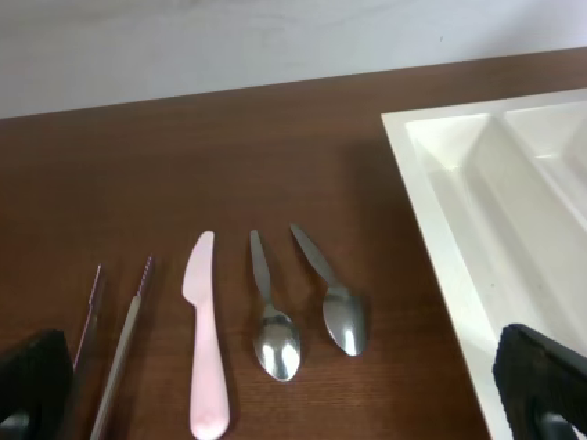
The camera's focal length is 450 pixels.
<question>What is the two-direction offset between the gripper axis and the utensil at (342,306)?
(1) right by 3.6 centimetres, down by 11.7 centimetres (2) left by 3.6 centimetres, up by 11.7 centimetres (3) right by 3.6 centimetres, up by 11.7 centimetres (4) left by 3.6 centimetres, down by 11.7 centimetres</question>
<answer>1</answer>
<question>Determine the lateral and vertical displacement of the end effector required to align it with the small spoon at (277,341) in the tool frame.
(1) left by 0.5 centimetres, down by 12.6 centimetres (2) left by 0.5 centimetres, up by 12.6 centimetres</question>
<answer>1</answer>
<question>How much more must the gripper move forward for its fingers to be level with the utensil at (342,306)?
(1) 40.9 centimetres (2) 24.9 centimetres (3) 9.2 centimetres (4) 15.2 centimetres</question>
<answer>4</answer>
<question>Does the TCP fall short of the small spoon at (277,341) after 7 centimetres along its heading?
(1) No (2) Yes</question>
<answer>2</answer>
